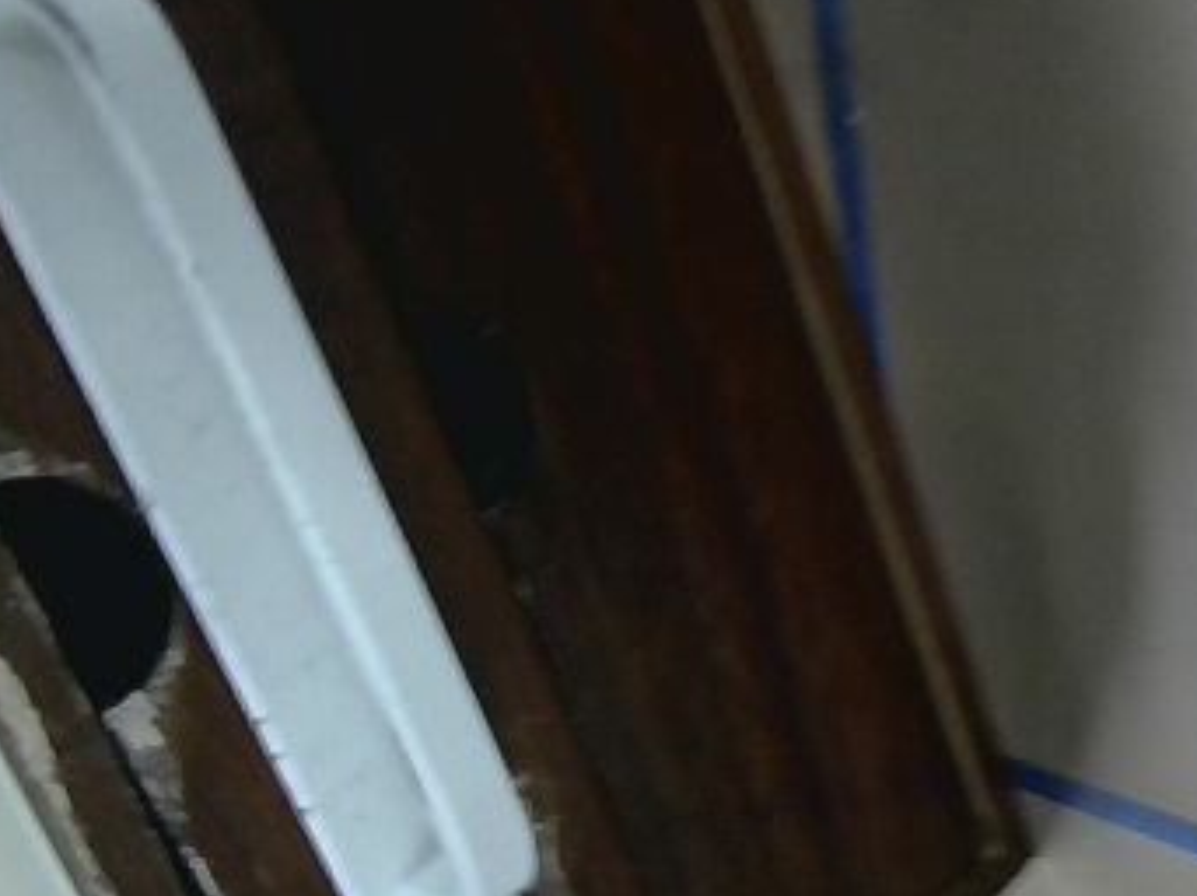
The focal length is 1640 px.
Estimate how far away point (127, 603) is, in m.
0.256
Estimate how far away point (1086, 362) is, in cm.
34.3
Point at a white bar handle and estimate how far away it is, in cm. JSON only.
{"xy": [57, 68], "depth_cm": 22.9}
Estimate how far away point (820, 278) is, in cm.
36.6
